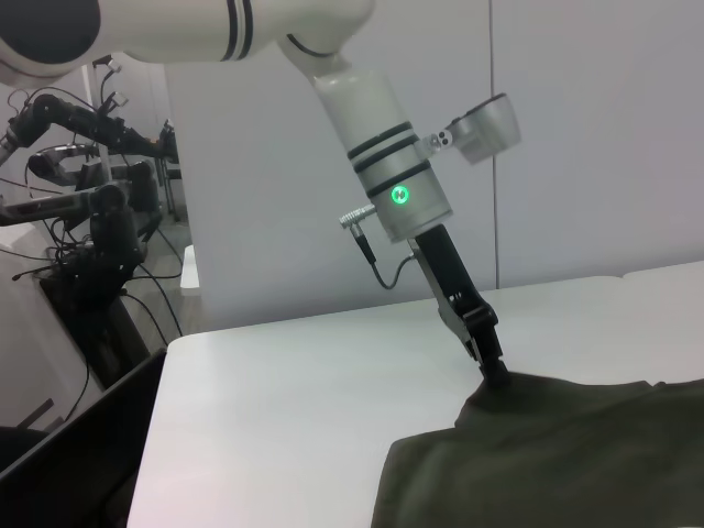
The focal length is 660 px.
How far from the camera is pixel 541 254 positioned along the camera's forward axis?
92.0 cm

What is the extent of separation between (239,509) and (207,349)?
323mm

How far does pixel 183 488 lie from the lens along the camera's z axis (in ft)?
1.725

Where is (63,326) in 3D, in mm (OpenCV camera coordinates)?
(-761, 154, 1736)

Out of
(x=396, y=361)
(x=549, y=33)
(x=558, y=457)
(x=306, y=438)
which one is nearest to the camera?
(x=558, y=457)

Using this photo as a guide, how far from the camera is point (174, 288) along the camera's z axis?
8.676 feet

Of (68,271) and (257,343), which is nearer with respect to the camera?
(257,343)

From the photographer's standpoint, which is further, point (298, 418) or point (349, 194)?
point (349, 194)

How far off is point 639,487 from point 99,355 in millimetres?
1612

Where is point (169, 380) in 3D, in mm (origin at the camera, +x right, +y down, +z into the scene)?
(-202, 122, 719)

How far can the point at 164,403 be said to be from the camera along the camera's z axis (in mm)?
668

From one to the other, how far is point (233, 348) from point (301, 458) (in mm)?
266

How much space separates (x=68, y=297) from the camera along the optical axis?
1.702 meters

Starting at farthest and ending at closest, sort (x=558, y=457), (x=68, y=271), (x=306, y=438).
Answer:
(x=68, y=271) → (x=306, y=438) → (x=558, y=457)

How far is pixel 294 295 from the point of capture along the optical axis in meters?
0.877

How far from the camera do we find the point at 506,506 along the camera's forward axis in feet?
1.485

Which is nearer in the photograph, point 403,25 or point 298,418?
point 298,418

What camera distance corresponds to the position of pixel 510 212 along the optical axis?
0.895m

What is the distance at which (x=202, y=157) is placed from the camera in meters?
0.806

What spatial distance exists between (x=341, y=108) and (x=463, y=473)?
0.967 feet

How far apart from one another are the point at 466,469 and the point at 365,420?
0.125 metres

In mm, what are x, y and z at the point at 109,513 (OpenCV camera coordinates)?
(-261, 260, 707)

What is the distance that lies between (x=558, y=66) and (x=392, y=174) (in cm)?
43.6
